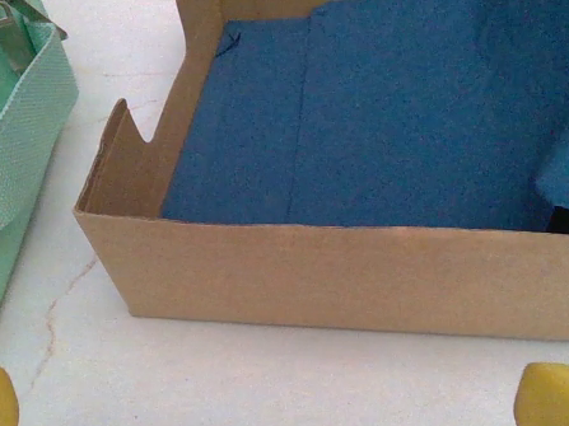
Prompt: How far back from the lens is the surface at (103, 101)? Report lengths in centimeters.
Response: 27.6 cm

Prompt: does the surface at (192, 237) exceed 30 cm in distance from the camera
True or false?
Response: false

Prompt: whats closer to the camera the surface at (437, 413) or the surface at (444, 26)
Response: the surface at (437, 413)

Prompt: I'd like the distance from the camera to the surface at (63, 159). Report lengths in centimeters.
Response: 24.6 cm

Prompt: What's the distance between the surface at (103, 101) and the surface at (192, 237)? Report lengths in centimeters.
Response: 17.4 cm

Prompt: How far does the surface at (444, 26) sit from the surface at (437, 413)? Report lengths in centimeters.
Response: 20.0 cm

Prompt: Is the surface at (191, 8) at less than 54 cm from the camera? True or false?
Response: true

